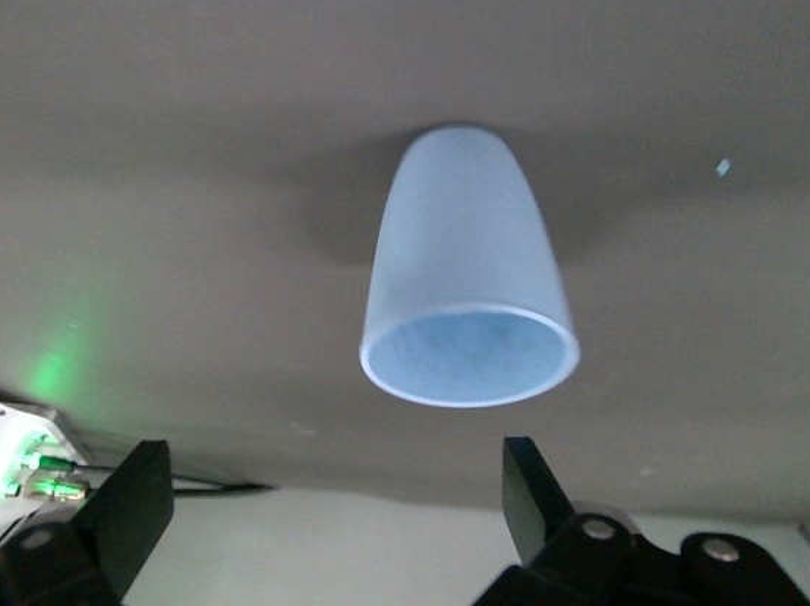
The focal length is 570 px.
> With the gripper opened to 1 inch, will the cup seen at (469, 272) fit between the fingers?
no
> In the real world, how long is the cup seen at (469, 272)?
4.6 inches
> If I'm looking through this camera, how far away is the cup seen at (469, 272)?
7.1 inches
